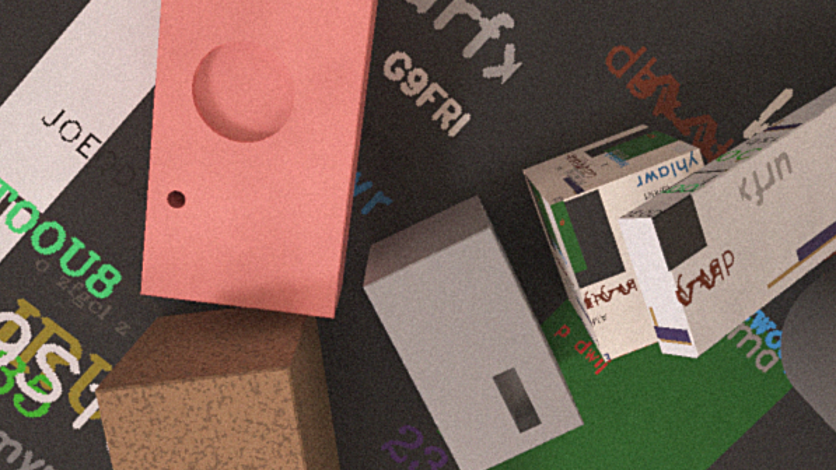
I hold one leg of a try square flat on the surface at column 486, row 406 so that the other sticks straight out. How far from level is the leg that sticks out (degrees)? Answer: 90°
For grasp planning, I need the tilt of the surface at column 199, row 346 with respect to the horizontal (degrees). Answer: 90°
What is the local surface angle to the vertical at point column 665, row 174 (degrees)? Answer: 90°
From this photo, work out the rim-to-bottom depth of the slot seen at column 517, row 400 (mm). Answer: 11 mm
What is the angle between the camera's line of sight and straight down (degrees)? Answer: 13°
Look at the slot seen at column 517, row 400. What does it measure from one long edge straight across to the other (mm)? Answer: 8 mm
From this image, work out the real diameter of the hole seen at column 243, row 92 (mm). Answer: 31 mm
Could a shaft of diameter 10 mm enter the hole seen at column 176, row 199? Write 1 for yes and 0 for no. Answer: 0
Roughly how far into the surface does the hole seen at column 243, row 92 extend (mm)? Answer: 5 mm
